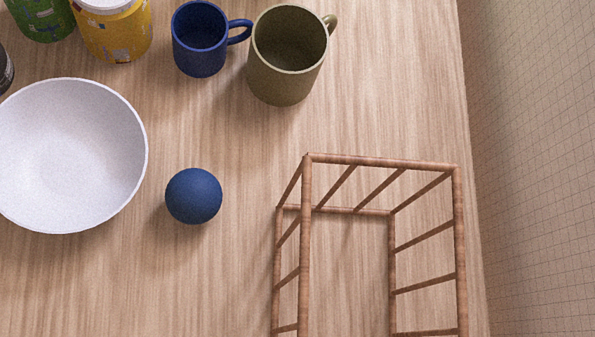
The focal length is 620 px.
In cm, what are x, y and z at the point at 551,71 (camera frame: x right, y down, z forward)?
(29.8, -11.3, 72.6)

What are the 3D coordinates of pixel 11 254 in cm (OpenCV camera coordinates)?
(-32.6, 9.8, 70.3)

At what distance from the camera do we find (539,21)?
0.755 m

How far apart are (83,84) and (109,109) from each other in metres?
0.041

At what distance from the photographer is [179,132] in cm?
77.3

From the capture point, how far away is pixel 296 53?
0.824 m

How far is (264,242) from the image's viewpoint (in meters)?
0.751

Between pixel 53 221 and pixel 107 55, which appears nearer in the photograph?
pixel 53 221

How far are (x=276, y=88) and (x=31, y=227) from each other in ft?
1.042

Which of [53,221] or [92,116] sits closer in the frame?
[53,221]

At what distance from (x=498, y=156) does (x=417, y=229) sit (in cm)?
16.9

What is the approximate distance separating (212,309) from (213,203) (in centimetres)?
12.6

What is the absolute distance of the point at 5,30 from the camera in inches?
30.54

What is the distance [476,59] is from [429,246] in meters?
0.318

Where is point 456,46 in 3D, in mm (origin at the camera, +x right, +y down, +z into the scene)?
(224, -171, 869)

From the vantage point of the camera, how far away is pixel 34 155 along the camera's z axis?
733 millimetres

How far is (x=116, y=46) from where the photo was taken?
736 mm

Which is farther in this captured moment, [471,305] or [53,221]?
[471,305]

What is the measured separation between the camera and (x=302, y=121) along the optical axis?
0.802 meters

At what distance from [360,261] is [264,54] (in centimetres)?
29.7

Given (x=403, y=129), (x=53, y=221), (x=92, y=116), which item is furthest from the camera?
(x=403, y=129)

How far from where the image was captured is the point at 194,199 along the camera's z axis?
687 mm

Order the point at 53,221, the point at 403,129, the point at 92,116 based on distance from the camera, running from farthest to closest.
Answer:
the point at 403,129, the point at 92,116, the point at 53,221
